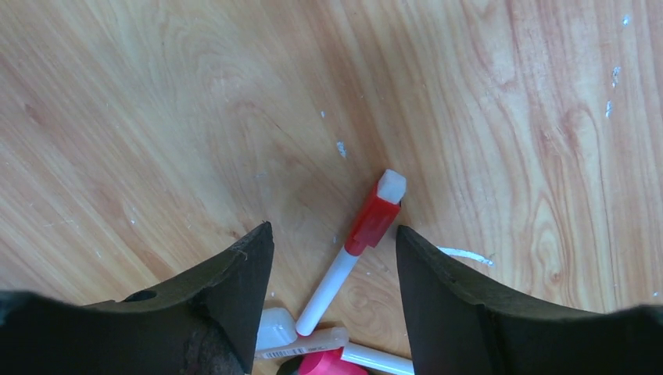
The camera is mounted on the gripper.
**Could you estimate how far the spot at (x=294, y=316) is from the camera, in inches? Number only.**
8

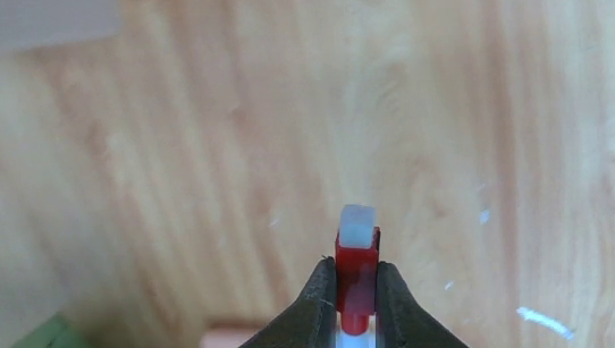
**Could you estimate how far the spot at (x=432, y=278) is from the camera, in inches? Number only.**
10

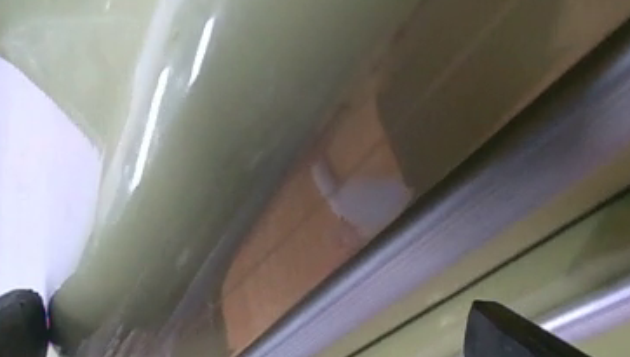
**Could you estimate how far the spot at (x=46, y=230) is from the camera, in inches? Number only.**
6

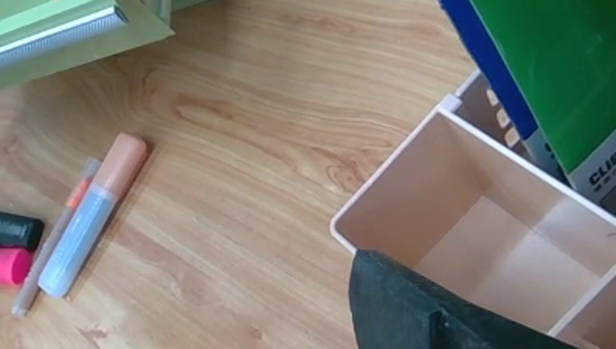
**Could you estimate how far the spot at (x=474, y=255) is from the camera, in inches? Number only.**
13

